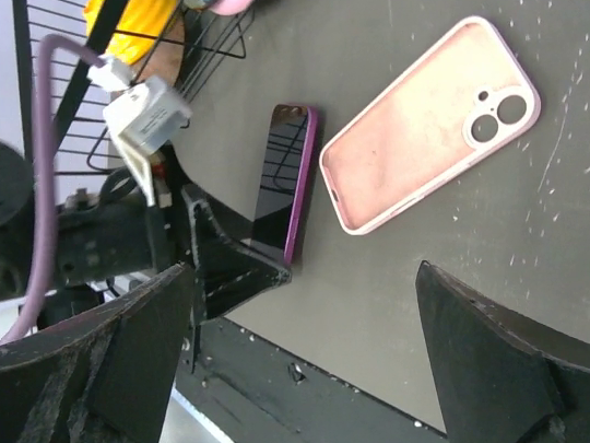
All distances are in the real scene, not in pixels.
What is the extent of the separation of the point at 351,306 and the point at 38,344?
25.8 cm

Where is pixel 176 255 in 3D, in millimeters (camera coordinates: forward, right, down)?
(291, -79, 23)

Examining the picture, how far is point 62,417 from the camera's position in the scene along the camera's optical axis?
0.07 meters

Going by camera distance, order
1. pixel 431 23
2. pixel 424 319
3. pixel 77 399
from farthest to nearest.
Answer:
pixel 431 23
pixel 424 319
pixel 77 399

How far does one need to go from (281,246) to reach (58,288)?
0.537 ft

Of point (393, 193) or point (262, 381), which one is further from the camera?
point (262, 381)

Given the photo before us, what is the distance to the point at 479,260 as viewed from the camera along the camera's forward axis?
24.6 cm

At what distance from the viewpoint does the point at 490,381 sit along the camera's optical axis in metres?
0.09

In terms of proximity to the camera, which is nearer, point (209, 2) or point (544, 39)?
point (544, 39)

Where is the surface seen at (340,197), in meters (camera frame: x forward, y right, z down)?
(0.324, 0.035, -0.018)

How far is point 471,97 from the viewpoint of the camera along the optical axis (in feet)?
0.81

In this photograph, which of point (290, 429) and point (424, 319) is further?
point (290, 429)

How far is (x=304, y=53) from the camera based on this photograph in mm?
359

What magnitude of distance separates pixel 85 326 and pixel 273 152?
0.30 meters

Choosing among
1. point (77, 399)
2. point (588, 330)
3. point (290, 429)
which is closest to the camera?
point (77, 399)

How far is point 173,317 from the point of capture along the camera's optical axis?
0.431 ft

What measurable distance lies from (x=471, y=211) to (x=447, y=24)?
0.12m

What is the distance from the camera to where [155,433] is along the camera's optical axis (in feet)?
0.39

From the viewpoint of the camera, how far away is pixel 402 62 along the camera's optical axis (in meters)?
0.28

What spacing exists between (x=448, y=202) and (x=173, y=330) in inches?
7.45

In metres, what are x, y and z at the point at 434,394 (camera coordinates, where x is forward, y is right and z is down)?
(0.268, 0.089, 0.110)

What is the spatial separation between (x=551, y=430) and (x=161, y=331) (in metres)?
0.10

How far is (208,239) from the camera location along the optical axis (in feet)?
0.92
